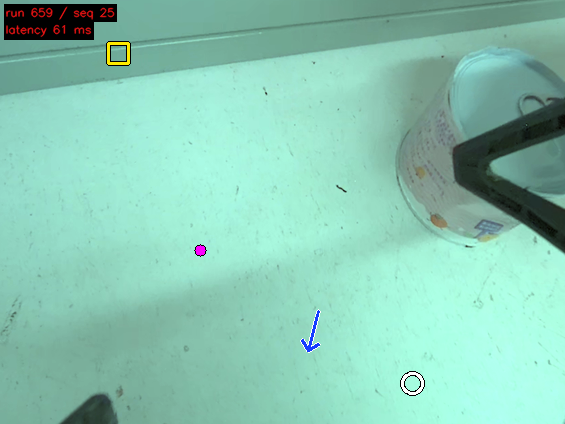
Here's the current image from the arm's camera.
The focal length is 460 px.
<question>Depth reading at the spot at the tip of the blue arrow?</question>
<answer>20.1 cm.</answer>
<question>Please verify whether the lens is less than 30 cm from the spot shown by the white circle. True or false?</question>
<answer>True.</answer>
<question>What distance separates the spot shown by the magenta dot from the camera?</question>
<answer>20.8 cm.</answer>
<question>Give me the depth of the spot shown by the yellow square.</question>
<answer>21.7 cm.</answer>
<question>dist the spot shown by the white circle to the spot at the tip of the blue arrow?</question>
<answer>4.9 cm.</answer>
